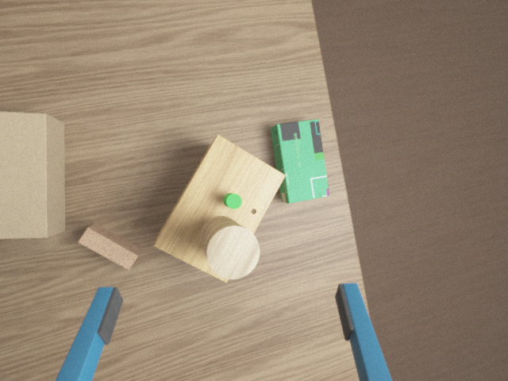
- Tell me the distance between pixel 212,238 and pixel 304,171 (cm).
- 17.1cm.
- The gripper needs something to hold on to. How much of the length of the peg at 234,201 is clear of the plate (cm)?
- 2.1cm.
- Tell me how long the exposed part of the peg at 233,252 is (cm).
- 7.0cm.
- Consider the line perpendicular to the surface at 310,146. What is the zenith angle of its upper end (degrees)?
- 0 degrees.
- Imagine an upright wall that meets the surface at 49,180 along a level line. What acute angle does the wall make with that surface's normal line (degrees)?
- 88 degrees.
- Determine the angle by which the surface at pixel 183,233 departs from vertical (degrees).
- 90 degrees.
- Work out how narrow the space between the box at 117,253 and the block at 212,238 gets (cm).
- 2.4cm.
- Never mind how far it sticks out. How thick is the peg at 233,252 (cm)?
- 3.6cm.
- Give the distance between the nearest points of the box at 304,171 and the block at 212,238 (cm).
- 1.5cm.
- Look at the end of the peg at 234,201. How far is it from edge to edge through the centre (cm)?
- 1.3cm.
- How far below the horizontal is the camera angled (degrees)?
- 77 degrees.
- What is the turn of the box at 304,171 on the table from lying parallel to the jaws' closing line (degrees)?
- 82 degrees.
